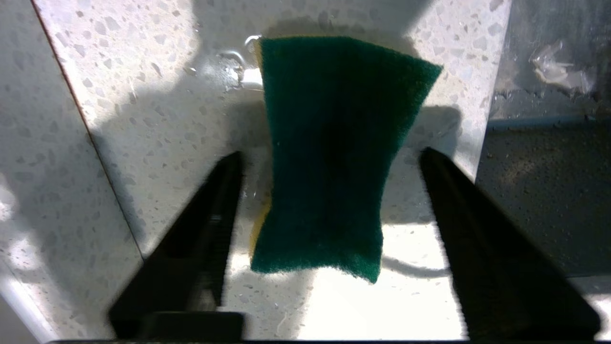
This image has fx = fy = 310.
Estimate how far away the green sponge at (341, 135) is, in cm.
10.6
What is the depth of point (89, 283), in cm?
12.2
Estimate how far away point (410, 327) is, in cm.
18.0
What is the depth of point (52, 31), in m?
0.11
